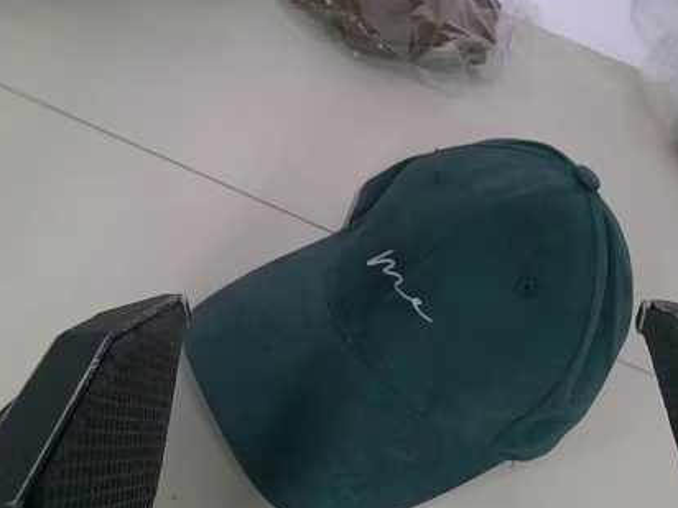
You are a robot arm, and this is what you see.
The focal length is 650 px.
> Quick one: depth of the spot at pixel (195, 395)? In centimetres, please. Tell me briefly.
32.6 centimeters from the camera.
> Under 20 centimeters from the camera, the spot at pixel (255, 281)? Return a boolean.
False
> Guess how far the spot at pixel (413, 2) is from the lens. In centimetres, please. Tell me briefly.
Somewhere near 57.8 centimeters.
> Give me the depth of the spot at pixel (104, 494). In centimetres, please. Tell me briefly.
About 6.8 centimeters.
